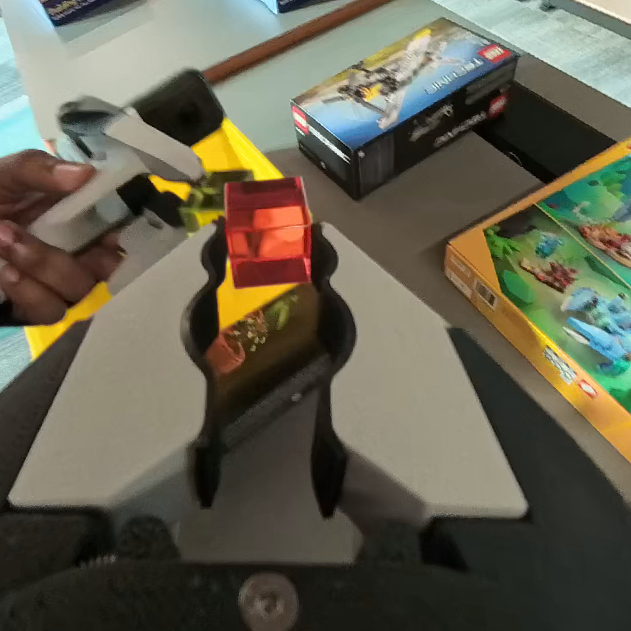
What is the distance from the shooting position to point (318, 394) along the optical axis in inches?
20.44

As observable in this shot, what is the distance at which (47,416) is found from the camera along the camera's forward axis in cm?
7.3

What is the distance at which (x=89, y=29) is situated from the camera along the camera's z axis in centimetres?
95.0

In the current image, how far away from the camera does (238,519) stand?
1.532 ft

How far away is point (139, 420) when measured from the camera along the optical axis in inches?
2.90

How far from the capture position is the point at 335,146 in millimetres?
600

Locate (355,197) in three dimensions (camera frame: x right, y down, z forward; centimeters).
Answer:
(4.8, -16.0, 63.8)

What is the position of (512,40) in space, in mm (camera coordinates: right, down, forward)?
(772, -1109, 1923)

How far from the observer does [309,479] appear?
479 millimetres

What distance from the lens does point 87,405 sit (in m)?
0.075

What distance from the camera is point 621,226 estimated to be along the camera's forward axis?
1.649 ft

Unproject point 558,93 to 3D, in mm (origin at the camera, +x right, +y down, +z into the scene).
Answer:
(340, -320, 701)
